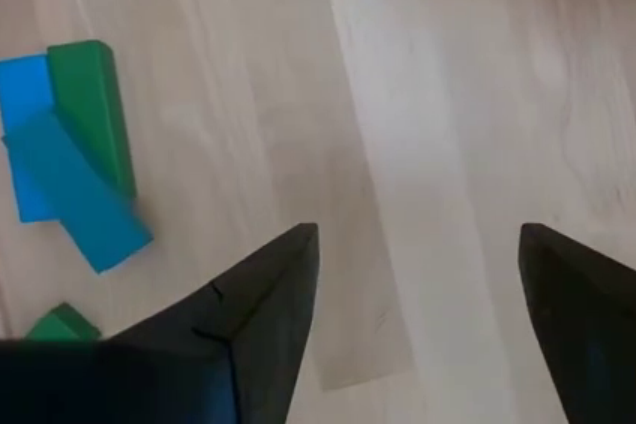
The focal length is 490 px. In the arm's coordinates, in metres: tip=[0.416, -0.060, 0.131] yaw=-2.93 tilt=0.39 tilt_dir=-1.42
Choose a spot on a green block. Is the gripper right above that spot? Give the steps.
Green block: pixel (89, 104)
Where the gripper would land: (388, 204)
Error right in the image ≈ -0.137 m
Error up in the image ≈ 0.047 m
Image right, in the arm's axes = (cos(yaw), sin(yaw)) = (cos(-2.93), sin(-2.93)) = (-0.978, -0.210)
Image up, in the arm's axes = (-sin(yaw), cos(yaw)) = (0.210, -0.978)
Move = error right × image right + error up × image up = -0.137 × (-0.978, -0.210) + 0.047 × (0.210, -0.978) = (0.144, -0.017) m
New position = tip + move = (0.416, -0.060) + (0.144, -0.017) = (0.560, -0.077) m
Distance to move = √(0.144² + (-0.017)²) = 0.145 m
Lined up (within 0.02 m)? 0.145 ≥ 0.02, so no
